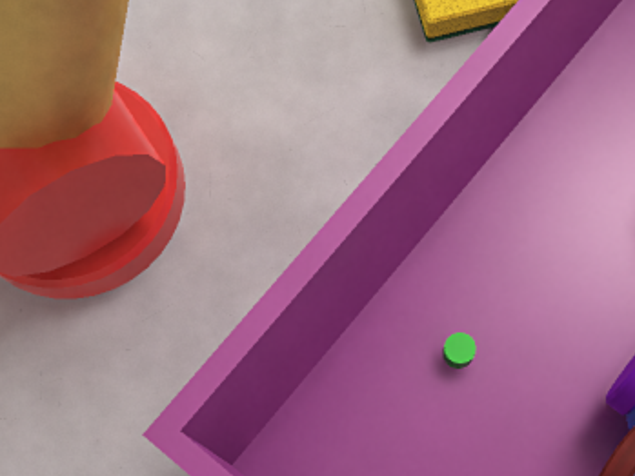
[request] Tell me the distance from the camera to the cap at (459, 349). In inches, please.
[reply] The cap at (459, 349) sits about 24.7 inches away.
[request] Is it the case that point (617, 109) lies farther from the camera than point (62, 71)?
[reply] yes
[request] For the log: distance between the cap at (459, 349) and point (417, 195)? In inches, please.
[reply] I'd say 4.4 inches.
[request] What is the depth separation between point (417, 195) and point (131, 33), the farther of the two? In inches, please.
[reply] Point (131, 33) sits 6.2 inches further back.
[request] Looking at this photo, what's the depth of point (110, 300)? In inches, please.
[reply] Maybe 26.4 inches.
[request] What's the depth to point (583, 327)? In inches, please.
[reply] Roughly 25.4 inches from the viewpoint.
